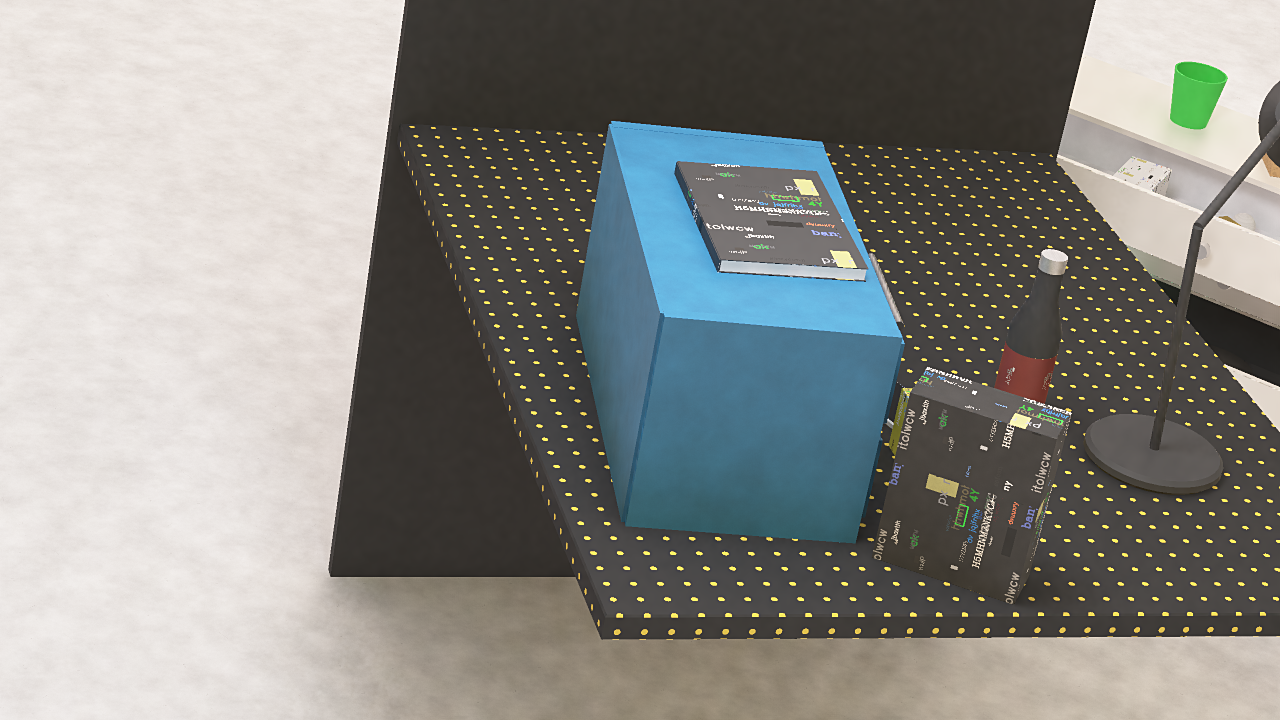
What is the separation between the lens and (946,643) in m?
4.424

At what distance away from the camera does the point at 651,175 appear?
3367 millimetres

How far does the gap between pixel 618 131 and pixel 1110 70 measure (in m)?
1.796

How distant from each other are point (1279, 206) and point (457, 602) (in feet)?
4.848

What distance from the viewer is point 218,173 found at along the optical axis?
5.408 metres

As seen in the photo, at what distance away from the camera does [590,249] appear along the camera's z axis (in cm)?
352.6

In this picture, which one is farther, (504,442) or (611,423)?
(504,442)

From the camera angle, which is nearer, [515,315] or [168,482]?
[515,315]

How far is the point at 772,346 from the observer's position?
3100mm

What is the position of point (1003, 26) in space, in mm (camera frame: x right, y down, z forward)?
(494, -453, 4141)

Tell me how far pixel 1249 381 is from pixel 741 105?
1.022 meters

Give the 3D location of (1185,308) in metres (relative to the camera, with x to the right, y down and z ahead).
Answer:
(0.603, -0.057, 3.368)

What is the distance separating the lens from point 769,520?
3202 millimetres

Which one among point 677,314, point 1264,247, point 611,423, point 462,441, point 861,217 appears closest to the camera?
point 677,314

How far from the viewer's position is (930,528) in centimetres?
317.0

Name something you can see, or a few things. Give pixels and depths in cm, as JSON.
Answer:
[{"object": "book", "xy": [769, 222], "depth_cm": 327.1}]

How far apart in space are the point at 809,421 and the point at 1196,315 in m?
1.913

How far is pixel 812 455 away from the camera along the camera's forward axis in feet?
10.399
